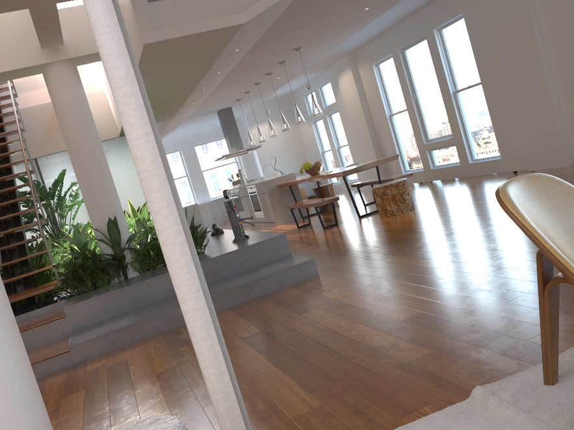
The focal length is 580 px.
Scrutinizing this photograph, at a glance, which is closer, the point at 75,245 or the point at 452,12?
the point at 75,245

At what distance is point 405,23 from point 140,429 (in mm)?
8933

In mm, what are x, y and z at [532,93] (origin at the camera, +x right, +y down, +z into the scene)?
(3069, -1522, 7161)

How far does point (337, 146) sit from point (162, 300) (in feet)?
28.9

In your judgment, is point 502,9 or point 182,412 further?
point 502,9

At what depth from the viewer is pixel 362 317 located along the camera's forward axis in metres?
3.42

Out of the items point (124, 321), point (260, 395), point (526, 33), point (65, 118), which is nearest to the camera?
point (260, 395)

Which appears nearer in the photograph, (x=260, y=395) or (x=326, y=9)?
(x=260, y=395)

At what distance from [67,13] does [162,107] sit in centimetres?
261

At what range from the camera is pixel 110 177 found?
5.76 m

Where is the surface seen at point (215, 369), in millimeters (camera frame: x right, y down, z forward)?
(-237, 512, 1919)

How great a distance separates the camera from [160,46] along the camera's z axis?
193 inches

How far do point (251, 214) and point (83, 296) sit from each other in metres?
6.60

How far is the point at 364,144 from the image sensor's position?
1171 centimetres

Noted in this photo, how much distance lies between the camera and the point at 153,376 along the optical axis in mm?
3513

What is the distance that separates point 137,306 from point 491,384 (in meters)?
3.67

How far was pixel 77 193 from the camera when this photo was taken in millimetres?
8956

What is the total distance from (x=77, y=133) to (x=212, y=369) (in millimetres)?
4282

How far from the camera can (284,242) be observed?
5.57 m

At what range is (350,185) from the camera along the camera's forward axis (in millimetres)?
13247

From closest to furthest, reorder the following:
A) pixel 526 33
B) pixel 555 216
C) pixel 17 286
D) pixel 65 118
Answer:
pixel 555 216, pixel 65 118, pixel 17 286, pixel 526 33

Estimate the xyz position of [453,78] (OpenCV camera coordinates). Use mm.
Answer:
(2565, -2099, 8844)

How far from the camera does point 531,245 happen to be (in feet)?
12.8
